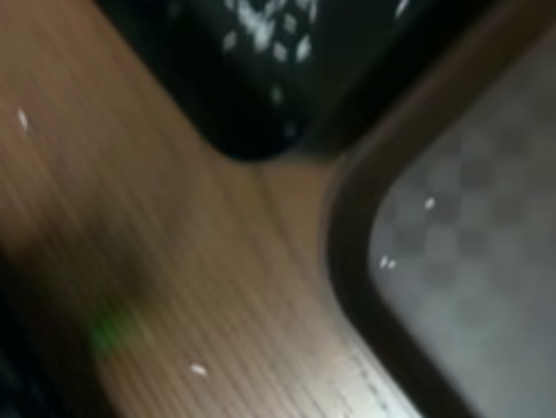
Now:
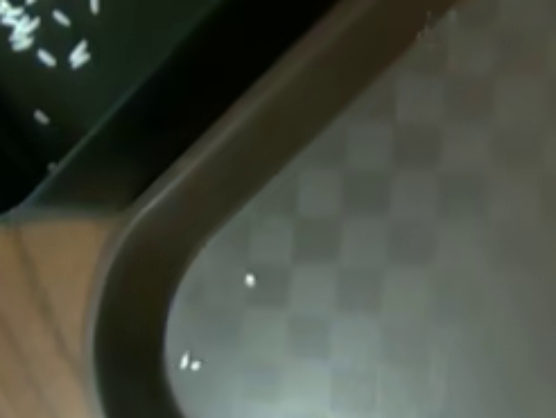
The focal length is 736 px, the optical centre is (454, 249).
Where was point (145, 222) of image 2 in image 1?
[359, 164]
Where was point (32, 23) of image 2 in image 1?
[270, 24]
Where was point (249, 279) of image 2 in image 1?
[429, 202]
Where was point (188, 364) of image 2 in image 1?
[386, 263]
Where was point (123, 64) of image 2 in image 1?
[335, 53]
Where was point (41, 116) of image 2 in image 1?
[277, 93]
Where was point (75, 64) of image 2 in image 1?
[300, 53]
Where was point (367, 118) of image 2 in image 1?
[513, 88]
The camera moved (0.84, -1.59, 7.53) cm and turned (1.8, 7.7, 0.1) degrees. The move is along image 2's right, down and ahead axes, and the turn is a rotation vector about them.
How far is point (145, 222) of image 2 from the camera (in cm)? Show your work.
Same point in image 1: (359, 164)
Lens distortion: small
With the camera's turn undone = (359, 164) rotated by (-1.8, -7.7, -0.1) degrees = (256, 186)
Disparity in x = 256 − 145 = 111 px
Pixels from centre = 256 − 454 = -198 px
Depth = (focal length × move right − pixels from centre × move ahead) ÷ disparity = (736 × 0.84 − (-198) × 7.53) ÷ 111 = (618.24 − (-1490.94)) ÷ 111 = 2109.18 ÷ 111 = 19.0 cm
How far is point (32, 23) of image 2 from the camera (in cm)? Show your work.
Same point in image 1: (270, 24)
Lens distortion: small
With the camera's turn undone = (270, 24) rotated by (-1.8, -7.7, -0.1) degrees = (162, 40)
Disparity in x = 162 − 32 = 130 px
Pixels from centre = 162 − 454 = -292 px
Depth = (focal length × move right − pixels from centre × move ahead) ÷ disparity = (736 × 0.84 − (-292) × 7.53) ÷ 130 = (618.24 − (-2198.76)) ÷ 130 = 2817 ÷ 130 = 21.7 cm
